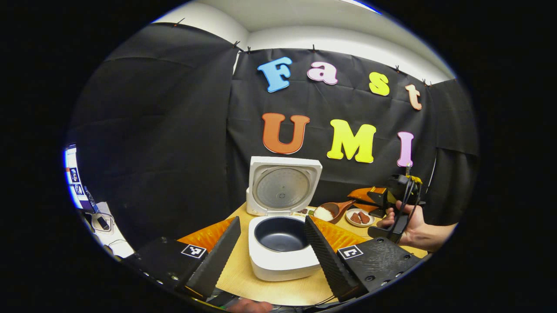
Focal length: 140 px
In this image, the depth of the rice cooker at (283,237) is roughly 462 mm.
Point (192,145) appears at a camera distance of 664 mm.
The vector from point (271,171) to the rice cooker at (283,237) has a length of 313 mm.
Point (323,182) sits 875 mm from the camera.
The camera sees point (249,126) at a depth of 902 mm.
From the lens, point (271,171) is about 401 mm away.
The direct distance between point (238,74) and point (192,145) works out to 686 mm.
